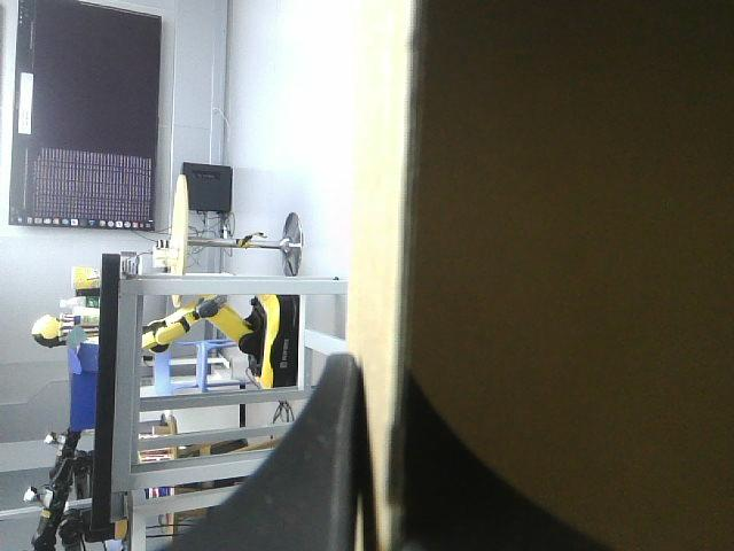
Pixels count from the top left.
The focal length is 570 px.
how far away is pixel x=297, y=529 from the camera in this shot 6.2 centimeters
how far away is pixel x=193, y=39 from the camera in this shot 520.2 centimeters
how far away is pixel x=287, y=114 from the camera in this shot 384.8 centimeters
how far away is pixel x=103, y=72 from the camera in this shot 492.8 centimeters
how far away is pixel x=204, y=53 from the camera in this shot 523.9 centimeters
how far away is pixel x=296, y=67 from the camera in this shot 376.3 centimeters
